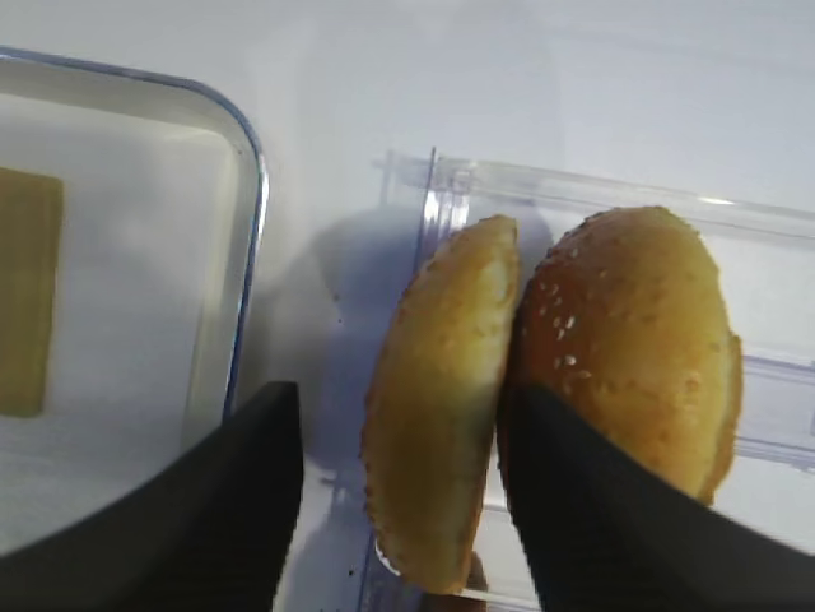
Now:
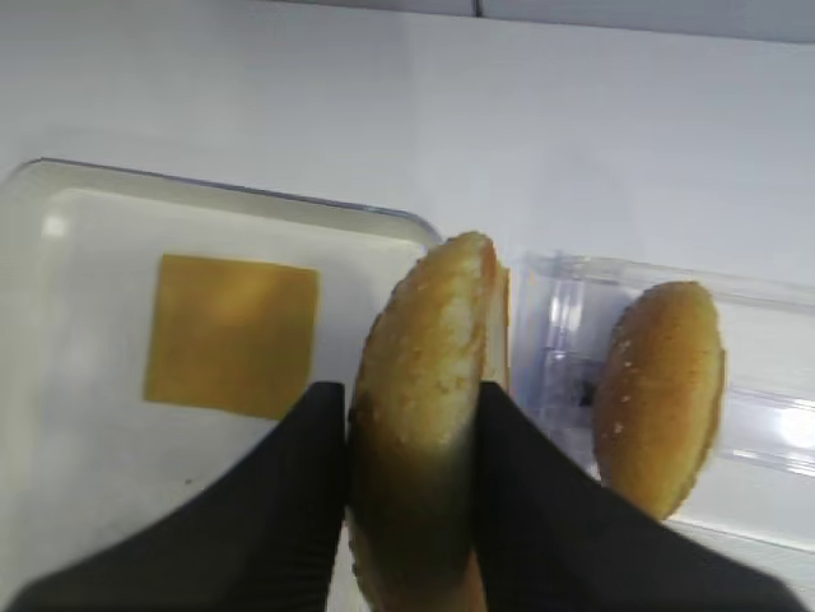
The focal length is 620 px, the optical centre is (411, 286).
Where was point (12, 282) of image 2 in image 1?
out of view
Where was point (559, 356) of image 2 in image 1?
hidden
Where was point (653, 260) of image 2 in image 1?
[571, 165]
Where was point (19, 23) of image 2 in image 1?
out of view
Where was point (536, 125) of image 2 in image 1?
out of view
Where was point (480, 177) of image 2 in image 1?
[324, 31]
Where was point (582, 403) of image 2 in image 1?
hidden
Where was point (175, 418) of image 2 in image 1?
out of view
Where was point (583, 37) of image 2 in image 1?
out of view
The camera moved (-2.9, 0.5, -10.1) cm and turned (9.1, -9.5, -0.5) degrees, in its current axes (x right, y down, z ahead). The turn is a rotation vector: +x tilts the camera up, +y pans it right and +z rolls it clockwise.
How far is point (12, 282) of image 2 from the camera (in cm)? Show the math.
Match in image 1: out of view, so can't triangulate
Estimated depth ≈ 35.6 cm
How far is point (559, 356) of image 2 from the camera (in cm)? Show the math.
Match in image 1: hidden, so can't triangulate
Estimated depth ≈ 31.2 cm
